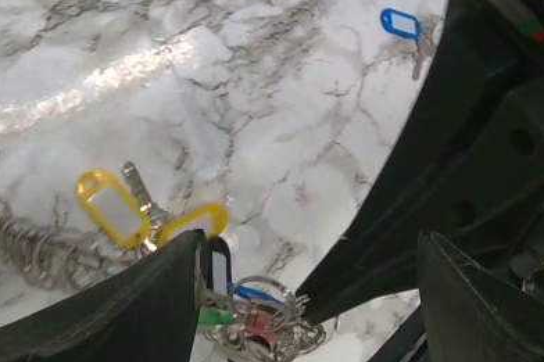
Prompt: Which way should I push the yellow tag at pixel 104,200 to get it farther from the blue tag at pixel 401,24: left or right, from the camera's view?
Response: left

Prompt: Suppose the image is cut down the middle and the two halves trade places. Would the yellow tag at pixel 104,200 then sit in the left-hand half?
Response: no

Prompt: Is more or less of the blue tag at pixel 401,24 found on the photo's right half than on its left half?
Response: more

Prompt: Pulled directly away from the camera, would the yellow tag at pixel 104,200 lead the way ahead of the blue tag at pixel 401,24?
Response: no

